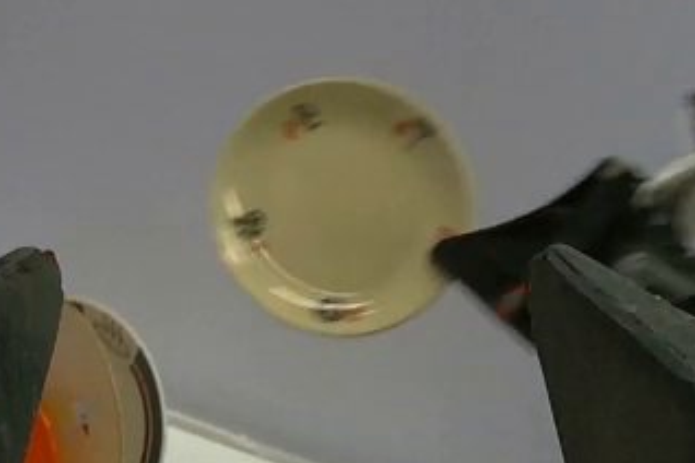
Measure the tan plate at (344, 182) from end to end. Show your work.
True size: about 14.6 cm
Endpoints: (288, 322), (388, 89)
Size in the image = sqrt((388 - 288)^2 + (322 - 89)^2) = 254 px
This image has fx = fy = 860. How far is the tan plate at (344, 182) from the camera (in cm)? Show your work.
Depth = focal length * true size / size in the image = 860 * 14.6 / 254 = 49.4 cm
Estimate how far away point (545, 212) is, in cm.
43.6
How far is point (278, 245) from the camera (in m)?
0.483
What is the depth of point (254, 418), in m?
0.981
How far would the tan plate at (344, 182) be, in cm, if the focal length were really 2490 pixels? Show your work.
Depth = focal length * true size / size in the image = 2490 * 14.6 / 254 = 143.1 cm
